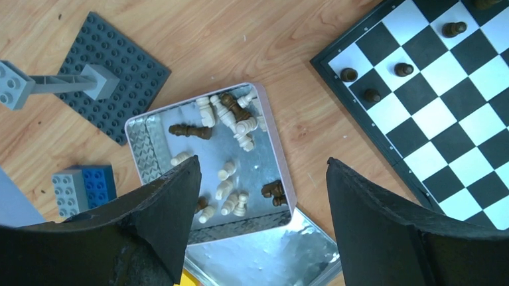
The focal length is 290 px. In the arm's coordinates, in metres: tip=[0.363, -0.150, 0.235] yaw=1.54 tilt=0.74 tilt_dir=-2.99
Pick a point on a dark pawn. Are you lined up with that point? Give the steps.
Dark pawn: pixel (453, 28)
Going straight down, the gripper lands at: (292, 115)
Offset right in the picture ≈ 0.162 m
Offset up in the picture ≈ 0.099 m
Picture right, in the arm's axes = (cos(yaw), sin(yaw)) = (cos(1.54), sin(1.54)) = (0.031, 1.000)
Picture up, in the arm's axes = (-sin(yaw), cos(yaw)) = (-1.000, 0.031)
Move = offset right × picture right + offset up × picture up = 0.162 × (0.031, 1.000) + 0.099 × (-1.000, 0.031) = (-0.094, 0.165) m
New position = tip + move = (0.363, -0.150) + (-0.094, 0.165) = (0.269, 0.015) m
Length of the move = √((-0.094)² + 0.165²) = 0.190 m
Lined up (within 0.02 m)? 0.190 ≥ 0.02, so no
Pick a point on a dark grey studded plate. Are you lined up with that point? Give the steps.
Dark grey studded plate: pixel (101, 47)
Going straight down, the gripper lands at: (292, 115)
Offset right in the picture ≈ -0.246 m
Offset up in the picture ≈ 0.083 m
Picture right, in the arm's axes = (cos(yaw), sin(yaw)) = (cos(1.54), sin(1.54)) = (0.031, 1.000)
Picture up, in the arm's axes = (-sin(yaw), cos(yaw)) = (-1.000, 0.031)
Move = offset right × picture right + offset up × picture up = -0.246 × (0.031, 1.000) + 0.083 × (-1.000, 0.031) = (-0.091, -0.243) m
New position = tip + move = (0.363, -0.150) + (-0.091, -0.243) = (0.272, -0.393) m
Length of the move = √((-0.091)² + (-0.243)²) = 0.259 m
Lined up (within 0.02 m)? 0.259 ≥ 0.02, so no
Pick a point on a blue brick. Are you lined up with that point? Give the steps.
Blue brick: pixel (99, 186)
Going straight down, the gripper lands at: (292, 115)
Offset right in the picture ≈ -0.266 m
Offset up in the picture ≈ -0.106 m
Picture right, in the arm's axes = (cos(yaw), sin(yaw)) = (cos(1.54), sin(1.54)) = (0.031, 1.000)
Picture up, in the arm's axes = (-sin(yaw), cos(yaw)) = (-1.000, 0.031)
Move = offset right × picture right + offset up × picture up = -0.266 × (0.031, 1.000) + (-0.106) × (-1.000, 0.031) = (0.098, -0.269) m
New position = tip + move = (0.363, -0.150) + (0.098, -0.269) = (0.461, -0.419) m
Length of the move = √(0.098² + (-0.269)²) = 0.286 m
Lined up (within 0.02 m)? 0.286 ≥ 0.02, so no
